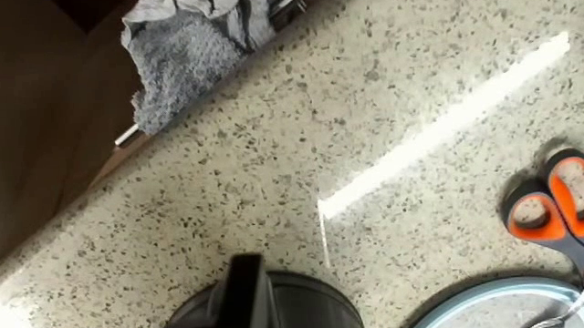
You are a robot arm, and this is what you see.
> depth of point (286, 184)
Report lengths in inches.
16.7 inches
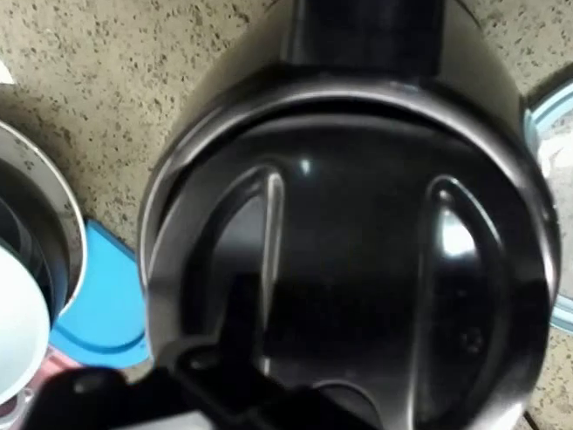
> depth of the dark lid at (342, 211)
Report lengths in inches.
6.1 inches
